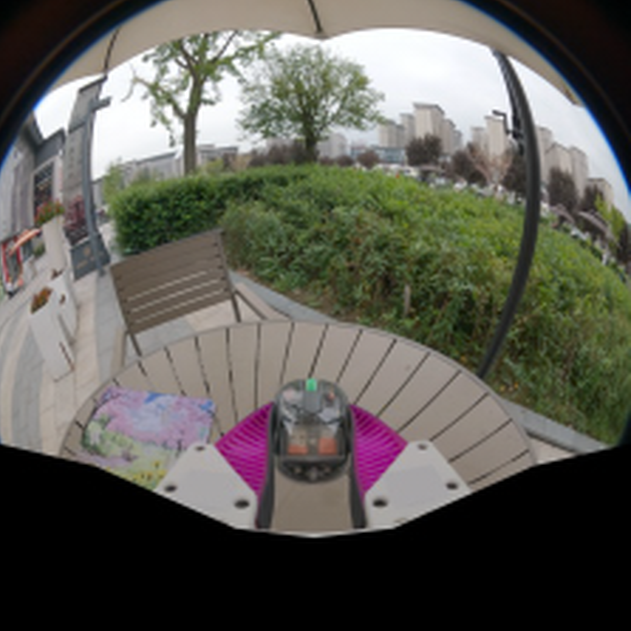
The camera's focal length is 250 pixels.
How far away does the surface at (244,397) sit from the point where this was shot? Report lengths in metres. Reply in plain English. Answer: Looks like 0.38 meters.
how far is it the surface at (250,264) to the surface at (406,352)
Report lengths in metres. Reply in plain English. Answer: Around 2.41 meters.
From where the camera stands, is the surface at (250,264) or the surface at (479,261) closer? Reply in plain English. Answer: The closer one is the surface at (479,261).
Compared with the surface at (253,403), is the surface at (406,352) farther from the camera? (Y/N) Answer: Y
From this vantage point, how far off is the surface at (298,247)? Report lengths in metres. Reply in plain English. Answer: It's 2.33 meters away.
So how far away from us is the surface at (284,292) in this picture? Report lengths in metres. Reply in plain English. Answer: 2.30 meters or so.
